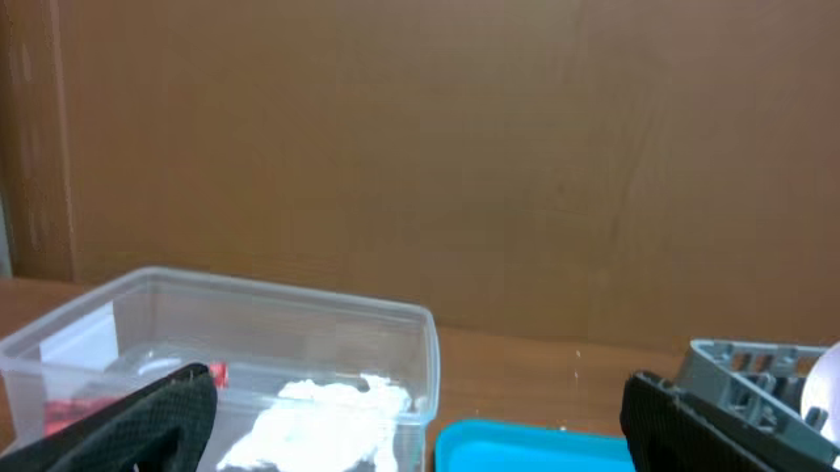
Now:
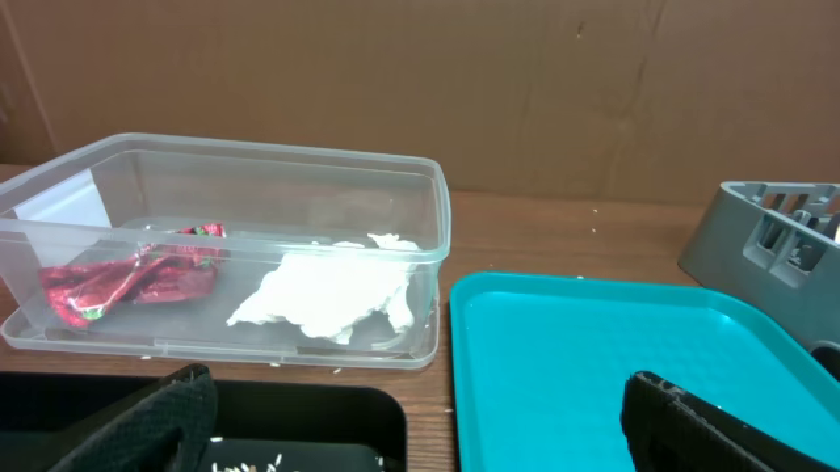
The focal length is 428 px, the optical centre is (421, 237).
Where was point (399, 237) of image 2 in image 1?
[390, 381]
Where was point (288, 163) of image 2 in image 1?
[292, 302]
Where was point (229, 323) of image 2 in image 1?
[218, 467]
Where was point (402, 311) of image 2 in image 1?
[388, 461]
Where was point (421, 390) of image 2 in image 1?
out of view
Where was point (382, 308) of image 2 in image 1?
[369, 459]
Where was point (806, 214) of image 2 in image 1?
[771, 379]
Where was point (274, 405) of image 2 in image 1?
out of view
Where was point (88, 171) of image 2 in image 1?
[111, 303]
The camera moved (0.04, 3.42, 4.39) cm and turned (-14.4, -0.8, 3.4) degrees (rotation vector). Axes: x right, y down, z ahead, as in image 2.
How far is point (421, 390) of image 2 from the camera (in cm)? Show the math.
Match in image 1: out of view, so can't triangulate
Depth by eye ≈ 30.8 cm
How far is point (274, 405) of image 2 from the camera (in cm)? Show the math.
Match in image 1: out of view, so can't triangulate
Depth by eye ≈ 25.3 cm
